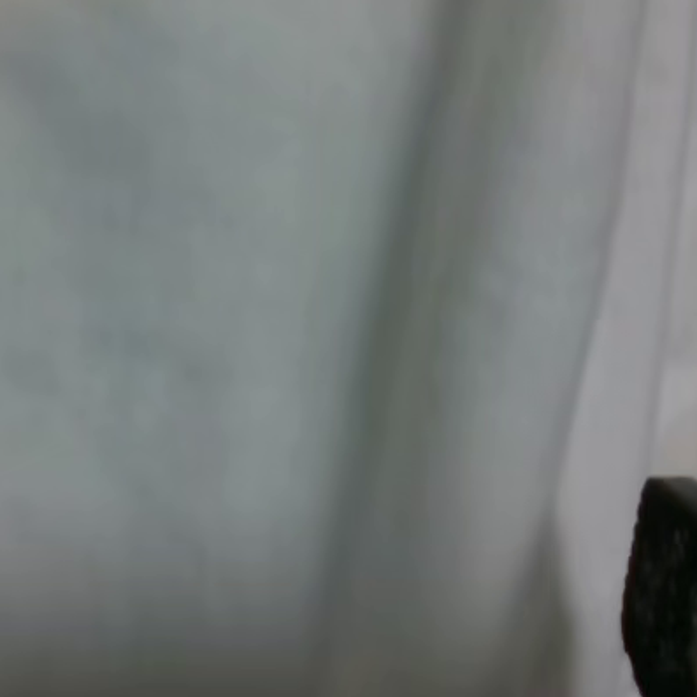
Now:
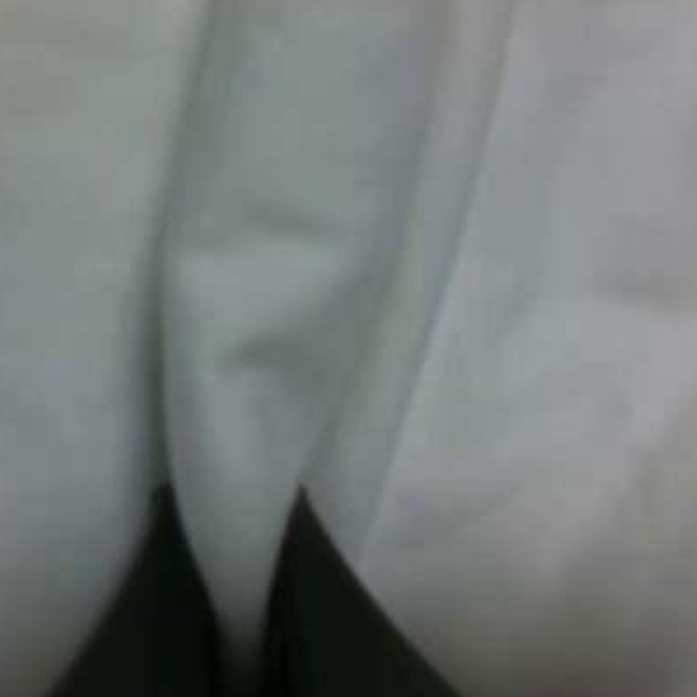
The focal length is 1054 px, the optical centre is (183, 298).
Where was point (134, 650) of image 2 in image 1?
on the gripper
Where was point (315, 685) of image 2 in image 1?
on the gripper
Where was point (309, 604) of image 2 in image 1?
on the gripper
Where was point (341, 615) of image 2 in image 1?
on the gripper
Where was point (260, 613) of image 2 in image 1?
on the gripper
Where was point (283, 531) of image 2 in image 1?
on the gripper
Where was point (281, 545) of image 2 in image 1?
on the gripper
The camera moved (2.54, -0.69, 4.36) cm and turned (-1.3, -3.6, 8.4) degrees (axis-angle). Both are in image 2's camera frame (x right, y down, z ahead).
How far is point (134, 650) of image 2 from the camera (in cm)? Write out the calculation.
Same point in image 1: it moves with the camera, so can't triangulate
Estimated depth ≈ 8.4 cm
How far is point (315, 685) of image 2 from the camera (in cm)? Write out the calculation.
Same point in image 1: it moves with the camera, so can't triangulate
Estimated depth ≈ 7.9 cm
